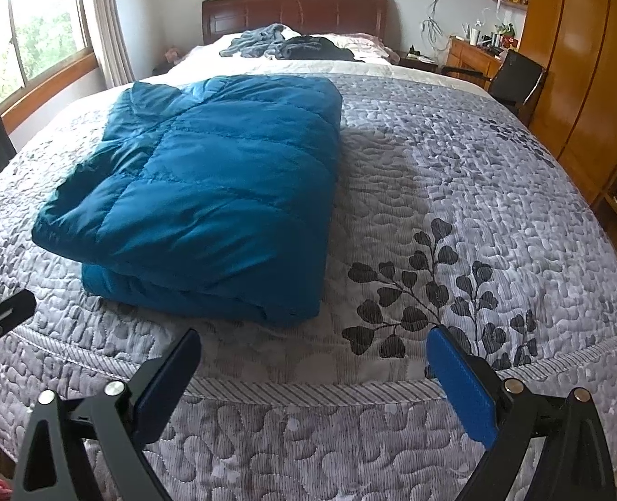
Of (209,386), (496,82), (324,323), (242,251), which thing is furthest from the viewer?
(496,82)

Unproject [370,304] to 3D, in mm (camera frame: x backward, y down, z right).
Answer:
(-233, 46, 52)

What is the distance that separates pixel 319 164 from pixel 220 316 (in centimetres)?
14.3

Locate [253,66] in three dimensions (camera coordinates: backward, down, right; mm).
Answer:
(-657, -513, -154)

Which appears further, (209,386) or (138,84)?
(138,84)

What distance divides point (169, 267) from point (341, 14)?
2980 millimetres

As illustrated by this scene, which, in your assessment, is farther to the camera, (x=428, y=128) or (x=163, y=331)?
(x=428, y=128)

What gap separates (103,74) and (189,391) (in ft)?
8.358

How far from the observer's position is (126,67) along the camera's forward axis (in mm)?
1602

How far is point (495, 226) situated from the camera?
0.940 ft

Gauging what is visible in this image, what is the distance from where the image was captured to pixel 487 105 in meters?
0.531

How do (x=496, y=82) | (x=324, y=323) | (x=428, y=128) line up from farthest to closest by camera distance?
(x=496, y=82) → (x=428, y=128) → (x=324, y=323)

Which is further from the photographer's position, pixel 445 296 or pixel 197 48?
pixel 197 48

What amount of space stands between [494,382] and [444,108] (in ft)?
1.926

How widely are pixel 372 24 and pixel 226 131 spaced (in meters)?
2.889

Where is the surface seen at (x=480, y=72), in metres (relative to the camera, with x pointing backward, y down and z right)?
(-1.537, -1.359, 1.306)

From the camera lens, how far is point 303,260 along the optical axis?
0.176 metres

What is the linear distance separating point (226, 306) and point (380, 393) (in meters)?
0.133

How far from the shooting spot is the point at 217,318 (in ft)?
0.695

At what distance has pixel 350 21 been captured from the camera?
2.063 meters

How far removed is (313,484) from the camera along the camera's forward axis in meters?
0.149

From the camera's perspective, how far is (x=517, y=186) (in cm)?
34.0

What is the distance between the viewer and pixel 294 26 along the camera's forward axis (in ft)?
6.992
